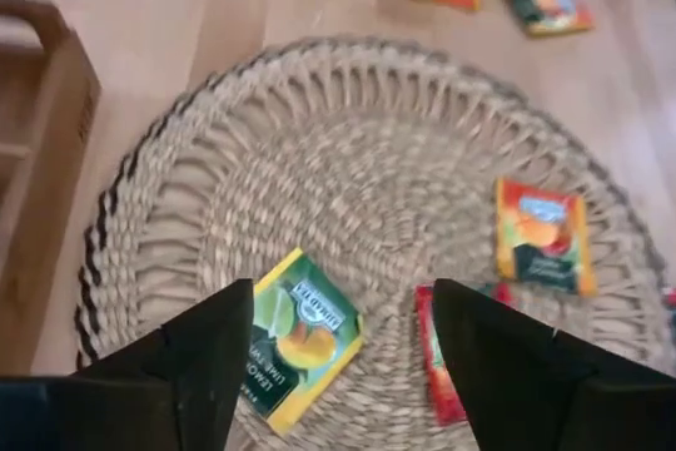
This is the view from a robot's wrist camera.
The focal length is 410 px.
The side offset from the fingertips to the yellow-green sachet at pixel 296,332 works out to eighteen millimetres to the left.
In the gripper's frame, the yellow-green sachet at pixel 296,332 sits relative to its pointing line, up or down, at seventy-three millimetres down.
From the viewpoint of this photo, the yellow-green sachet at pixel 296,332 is two hundred twenty-two millimetres away.
